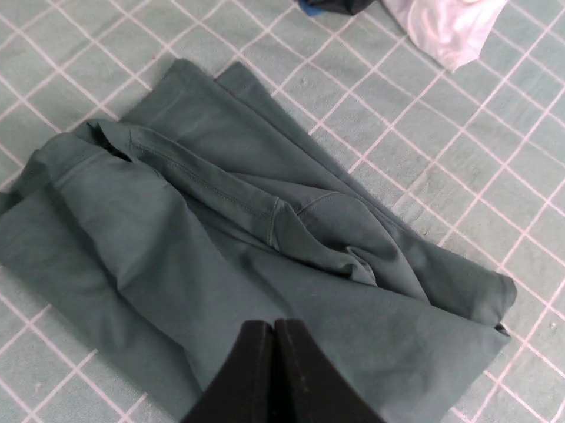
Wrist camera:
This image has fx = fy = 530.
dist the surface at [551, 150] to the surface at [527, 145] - 2 cm
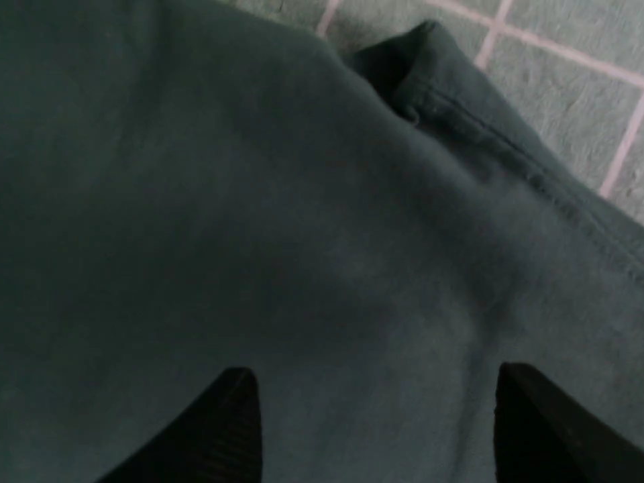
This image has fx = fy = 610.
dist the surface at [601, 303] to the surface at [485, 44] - 8 cm
